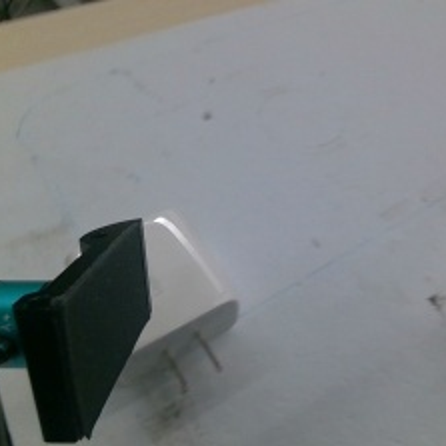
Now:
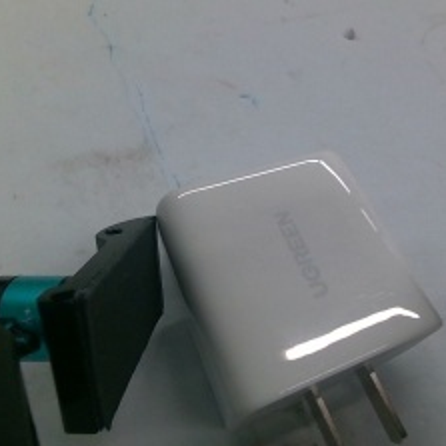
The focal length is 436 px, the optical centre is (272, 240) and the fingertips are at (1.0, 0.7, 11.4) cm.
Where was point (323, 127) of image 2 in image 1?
[186, 187]
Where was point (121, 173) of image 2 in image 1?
[49, 244]
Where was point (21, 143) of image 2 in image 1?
out of view
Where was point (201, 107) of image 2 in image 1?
[100, 189]
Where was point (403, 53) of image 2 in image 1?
[245, 122]
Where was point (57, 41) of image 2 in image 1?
out of view
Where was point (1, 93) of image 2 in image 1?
out of view
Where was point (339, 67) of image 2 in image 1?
[198, 141]
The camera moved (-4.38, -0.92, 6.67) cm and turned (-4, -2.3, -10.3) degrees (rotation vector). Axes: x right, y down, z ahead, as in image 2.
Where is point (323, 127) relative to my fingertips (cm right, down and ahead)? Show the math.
In image 1: (186, 187)
Lens distortion: small
With the camera's turn undone = (186, 187) rotated by (4, 2.3, 10.3) degrees = (217, 143)
Shift in x = 217 - 323 = -106 px
Pixels from centre = 217 - 272 = -55 px
Depth = (focal length · move right - pixels from centre · move ahead) / shift = (436 · (-4.38) - (-55) · 6.67) / (-106) = (-1909.68 - (-366.85)) / (-106) = -1542.83 / (-106) = 14.6 cm
Right of the camera = (x - centre x) · depth / focal length = (323 - 272) · 14.6 / 436 = 1.7 cm
Down from the camera = (y - centre y) · depth / focal length = (127 - 240) · 14.6 / 436 = -3.8 cm
Offset = (right, down, depth) - fingertips = (1.7, -3.8, 14.6) - (1.0, 0.7, 11.4) = (0.7, -4.5, 3.2) cm
If I closed now, would that point be between the fingertips? no
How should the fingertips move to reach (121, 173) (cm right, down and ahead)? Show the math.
In image 1: (49, 244)
Lens distortion: small
With the camera's turn undone = (49, 244) rotated by (4, 2.3, 10.3) degrees = (75, 176)
Shift in x = 75 - 121 = -46 px
Pixels from centre = 75 - 272 = -197 px
Depth = (focal length · move right - pixels from centre · move ahead) / shift = (436 · (-4.38) - (-197) · 6.67) / (-46) = (-1909.68 - (-1313.99)) / (-46) = -595.69 / (-46) = 12.9 cm
Right of the camera = (x - centre x) · depth / focal length = (121 - 272) · 12.9 / 436 = -4.5 cm
Down from the camera = (y - centre y) · depth / focal length = (173 - 240) · 12.9 / 436 = -2.0 cm
Offset = (right, down, depth) - fingertips = (-4.5, -2.0, 12.9) - (1.0, 0.7, 11.4) = (-5.5, -2.7, 1.5) cm
If I closed now, would that point be between the fingertips? no
